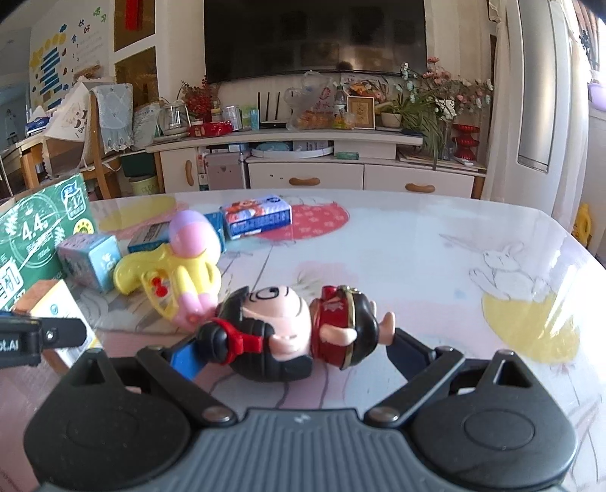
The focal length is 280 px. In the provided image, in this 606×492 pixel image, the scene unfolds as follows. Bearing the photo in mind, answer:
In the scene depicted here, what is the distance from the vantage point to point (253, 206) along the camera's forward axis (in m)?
0.304

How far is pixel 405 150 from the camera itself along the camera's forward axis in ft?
3.793

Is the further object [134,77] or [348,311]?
[134,77]

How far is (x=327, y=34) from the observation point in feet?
3.419

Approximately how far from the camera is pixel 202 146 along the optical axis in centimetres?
118.4

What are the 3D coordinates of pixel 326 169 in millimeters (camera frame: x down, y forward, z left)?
(-410, 1162, -102)

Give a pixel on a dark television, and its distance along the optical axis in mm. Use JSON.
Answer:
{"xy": [314, 38], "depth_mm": 1061}

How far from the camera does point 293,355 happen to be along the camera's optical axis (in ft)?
0.357

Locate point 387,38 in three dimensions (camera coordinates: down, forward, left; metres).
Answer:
(-1.114, 1.007, -0.415)

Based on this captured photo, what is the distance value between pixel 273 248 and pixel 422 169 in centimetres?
106.8

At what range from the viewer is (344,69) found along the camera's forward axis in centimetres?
113.7

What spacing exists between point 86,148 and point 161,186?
1.740 ft

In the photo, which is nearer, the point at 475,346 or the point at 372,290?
the point at 475,346

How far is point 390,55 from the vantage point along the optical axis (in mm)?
1055

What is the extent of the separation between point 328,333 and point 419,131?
1.299m

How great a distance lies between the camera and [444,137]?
1104mm

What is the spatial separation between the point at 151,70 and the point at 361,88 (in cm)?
127.6

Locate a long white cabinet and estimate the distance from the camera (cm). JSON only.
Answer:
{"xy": [303, 178], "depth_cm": 119.5}

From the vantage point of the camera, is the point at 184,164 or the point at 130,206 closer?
the point at 130,206
